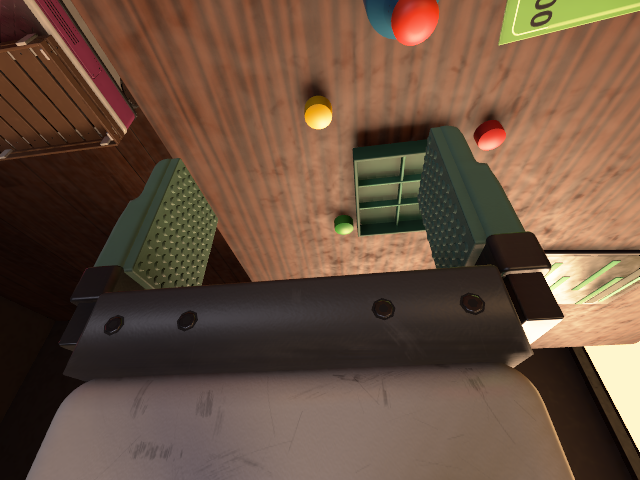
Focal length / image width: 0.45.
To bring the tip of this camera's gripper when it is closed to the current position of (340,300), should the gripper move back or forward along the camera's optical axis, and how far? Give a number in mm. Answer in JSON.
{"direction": "back", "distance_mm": 63}

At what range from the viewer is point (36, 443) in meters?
2.45

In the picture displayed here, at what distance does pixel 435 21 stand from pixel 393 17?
0.03 meters

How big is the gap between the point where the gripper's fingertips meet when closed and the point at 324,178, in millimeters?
478

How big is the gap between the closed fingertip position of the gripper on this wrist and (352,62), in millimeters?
376

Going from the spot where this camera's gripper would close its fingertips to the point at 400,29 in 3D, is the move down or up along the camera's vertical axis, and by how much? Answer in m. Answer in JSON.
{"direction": "up", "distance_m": 0.142}

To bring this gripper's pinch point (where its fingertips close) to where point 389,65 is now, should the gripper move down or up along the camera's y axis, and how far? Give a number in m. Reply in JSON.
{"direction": "up", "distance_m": 0.223}

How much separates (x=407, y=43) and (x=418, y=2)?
0.03 meters

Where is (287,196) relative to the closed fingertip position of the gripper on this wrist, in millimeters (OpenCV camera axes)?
(-63, -66, 507)

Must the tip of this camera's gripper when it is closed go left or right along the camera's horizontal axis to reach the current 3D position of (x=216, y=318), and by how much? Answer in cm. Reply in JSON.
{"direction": "left", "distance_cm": 1.8}

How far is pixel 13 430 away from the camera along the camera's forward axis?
8.319 ft

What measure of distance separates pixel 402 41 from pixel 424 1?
0.03 meters

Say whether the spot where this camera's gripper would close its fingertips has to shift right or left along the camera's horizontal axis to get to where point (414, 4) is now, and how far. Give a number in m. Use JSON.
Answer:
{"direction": "right", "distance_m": 0.076}

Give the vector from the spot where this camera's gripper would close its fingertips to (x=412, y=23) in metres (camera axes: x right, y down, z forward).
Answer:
(0.077, -0.143, 0.106)

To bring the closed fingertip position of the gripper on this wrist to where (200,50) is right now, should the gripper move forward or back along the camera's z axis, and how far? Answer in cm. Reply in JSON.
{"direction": "forward", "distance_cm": 28.3}

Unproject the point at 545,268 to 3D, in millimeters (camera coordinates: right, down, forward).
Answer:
(52, 7, 70)

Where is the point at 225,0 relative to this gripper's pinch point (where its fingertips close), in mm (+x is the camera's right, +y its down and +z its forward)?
(-110, -267, 239)

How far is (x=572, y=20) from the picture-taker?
384 mm

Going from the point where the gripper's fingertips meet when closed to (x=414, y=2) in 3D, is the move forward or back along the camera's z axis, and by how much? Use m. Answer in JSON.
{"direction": "forward", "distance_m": 0.098}

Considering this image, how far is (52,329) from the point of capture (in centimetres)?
307.8
